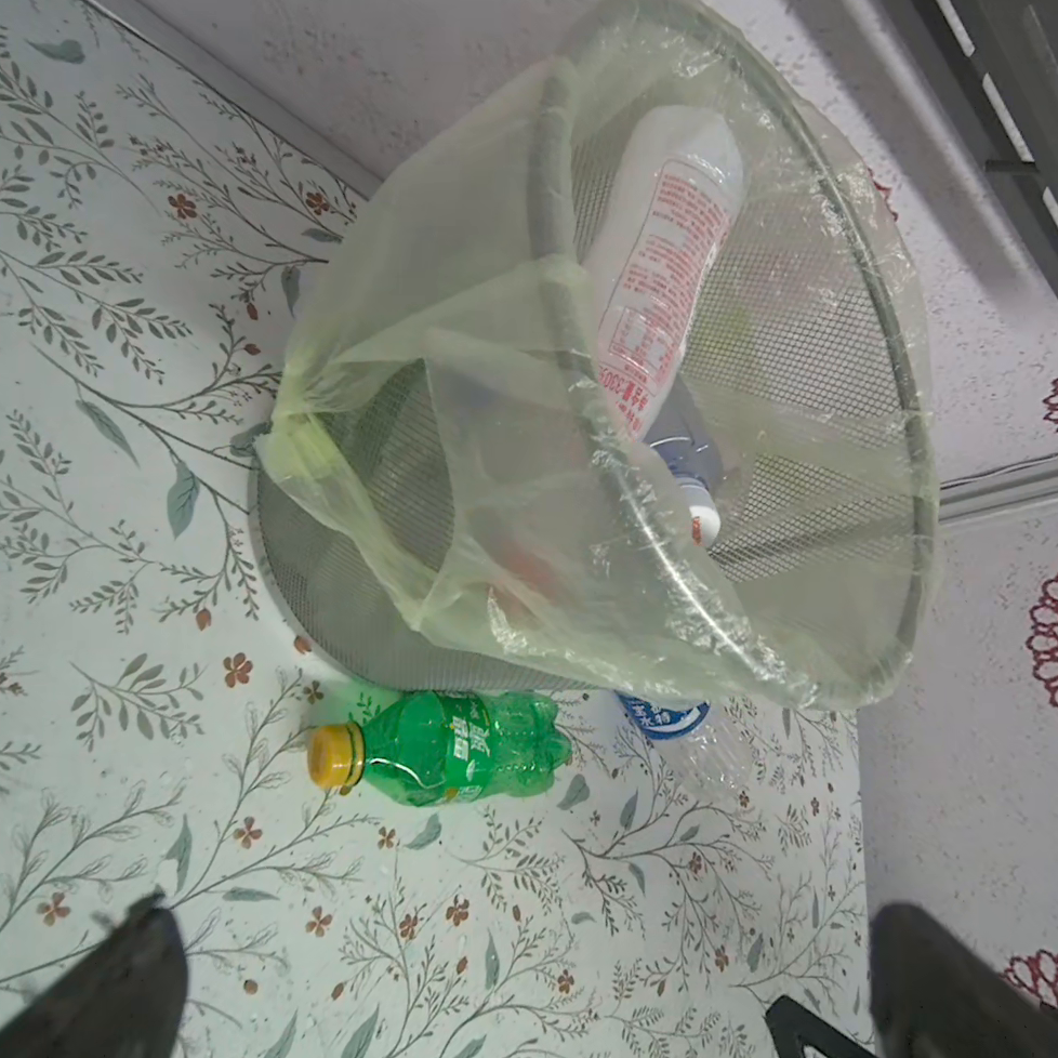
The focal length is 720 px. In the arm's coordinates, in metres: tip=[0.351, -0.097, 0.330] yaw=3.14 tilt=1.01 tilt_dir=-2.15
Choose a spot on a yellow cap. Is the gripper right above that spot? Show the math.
Yellow cap: pixel (334, 742)
Where the gripper would land: (76, 835)
Error right in the picture ≈ 0.101 m
Error up in the picture ≈ 0.039 m
Picture right, in the arm's axes = (cos(yaw), sin(yaw)) = (cos(3.14), sin(3.14)) = (-1.000, 0.002)
Picture up, in the arm's axes = (-sin(yaw), cos(yaw)) = (-0.002, -1.000)
Move = error right · picture right + error up · picture up = 0.101 · (-1.000, 0.002) + 0.039 · (-0.002, -1.000) = (-0.101, -0.039) m
Goal = tip + move = (0.351, -0.097) + (-0.101, -0.039) = (0.250, -0.136) m
Length of the move = √((-0.101)² + (-0.039)²) = 0.108 m
Lined up (within 0.02 m)? 0.108 ≥ 0.02, so no
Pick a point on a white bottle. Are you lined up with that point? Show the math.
White bottle: pixel (680, 183)
Where the gripper would land: (76, 835)
Error right in the picture ≈ 0.140 m
Error up in the picture ≈ 0.247 m
Picture right, in the arm's axes = (cos(yaw), sin(yaw)) = (cos(3.14), sin(3.14)) = (-1.000, 0.002)
Picture up, in the arm's axes = (-sin(yaw), cos(yaw)) = (-0.002, -1.000)
Move = error right · picture right + error up · picture up = 0.140 · (-1.000, 0.002) + 0.247 · (-0.002, -1.000) = (-0.140, -0.247) m
Goal = tip + move = (0.351, -0.097) + (-0.140, -0.247) = (0.211, -0.344) m
Length of the move = √((-0.140)² + (-0.247)²) = 0.284 m
Lined up (within 0.02 m)? 0.284 ≥ 0.02, so no
